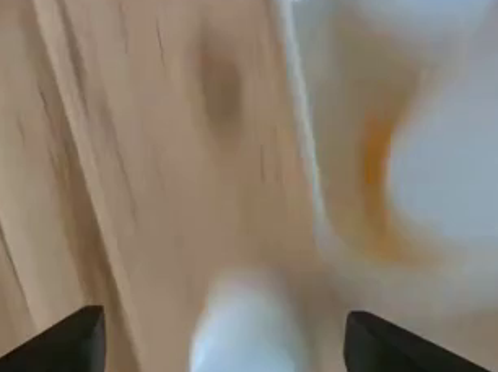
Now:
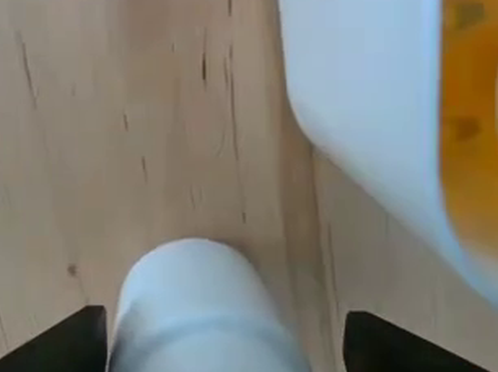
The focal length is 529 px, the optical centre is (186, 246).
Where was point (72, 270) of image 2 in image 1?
[188, 293]
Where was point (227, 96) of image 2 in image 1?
[277, 182]
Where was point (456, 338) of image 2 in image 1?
[457, 335]
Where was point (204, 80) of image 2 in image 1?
[262, 173]
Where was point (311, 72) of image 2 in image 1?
[313, 172]
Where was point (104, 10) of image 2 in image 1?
[201, 139]
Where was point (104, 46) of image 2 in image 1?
[202, 159]
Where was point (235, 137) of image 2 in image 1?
[284, 206]
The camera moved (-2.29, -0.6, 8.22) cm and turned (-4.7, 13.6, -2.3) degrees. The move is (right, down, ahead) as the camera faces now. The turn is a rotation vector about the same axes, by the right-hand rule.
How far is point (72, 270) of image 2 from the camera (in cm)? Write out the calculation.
Same point in image 1: (188, 293)
Lens distortion: small
With the camera's turn undone = (188, 293) rotated by (4.7, -13.6, 2.3) degrees = (59, 247)
Parallax in y = 247 - 270 = -23 px
Pixels from centre = 247 - 246 = 1 px
Depth = (focal length · move down - pixels from centre · move ahead) / parallax = (529 · (-0.6) - 1 · 8.22) / (-23) = (-317.4 - 8.22) / (-23) = -325.62 / (-23) = 14.2 cm
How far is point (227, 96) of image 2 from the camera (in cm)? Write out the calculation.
Same point in image 1: (277, 182)
Lens distortion: small
With the camera's turn undone = (277, 182) rotated by (4.7, -13.6, 2.3) degrees = (154, 140)
Parallax in x = 154 - 227 = -73 px
Pixels from centre = 154 - 186 = -32 px
Depth = (focal length · move right - pixels from centre · move ahead) / parallax = (529 · (-2.29) - (-32) · 8.22) / (-73) = (-1211.41 - (-263.04)) / (-73) = -948.37 / (-73) = 13.0 cm
